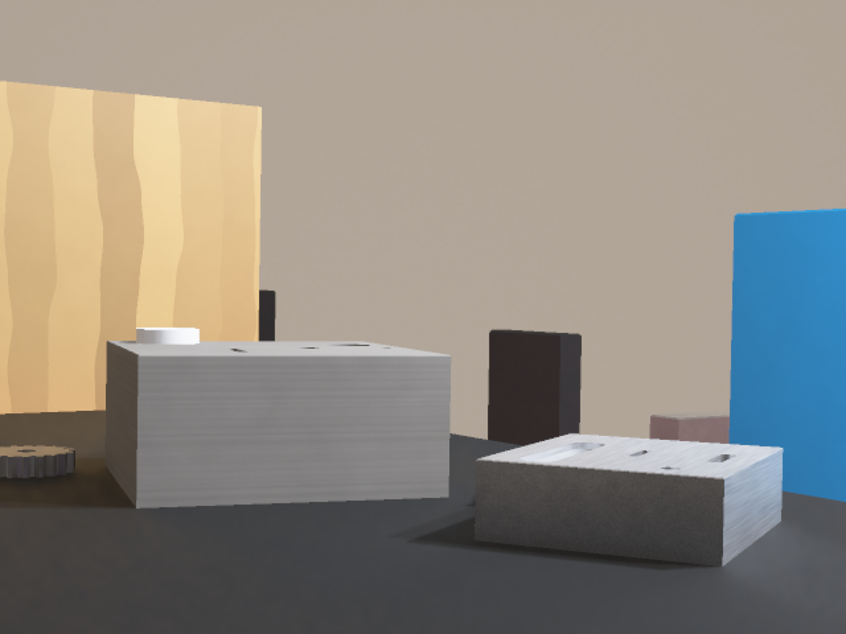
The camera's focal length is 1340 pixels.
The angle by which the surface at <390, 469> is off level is 90 degrees.
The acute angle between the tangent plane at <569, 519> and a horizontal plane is 90 degrees.
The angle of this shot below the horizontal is 1 degree.
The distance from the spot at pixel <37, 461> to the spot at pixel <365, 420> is 20.1 centimeters.
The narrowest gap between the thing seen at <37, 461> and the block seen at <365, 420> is 1.9 centimeters.
